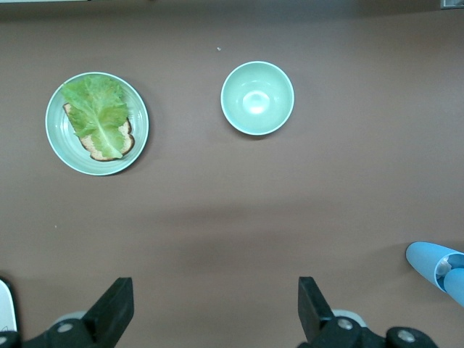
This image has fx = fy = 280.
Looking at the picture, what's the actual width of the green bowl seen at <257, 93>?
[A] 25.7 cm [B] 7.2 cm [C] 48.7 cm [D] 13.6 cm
D

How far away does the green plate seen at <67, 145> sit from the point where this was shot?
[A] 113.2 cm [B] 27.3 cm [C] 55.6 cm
C

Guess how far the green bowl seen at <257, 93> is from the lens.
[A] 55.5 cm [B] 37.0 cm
A

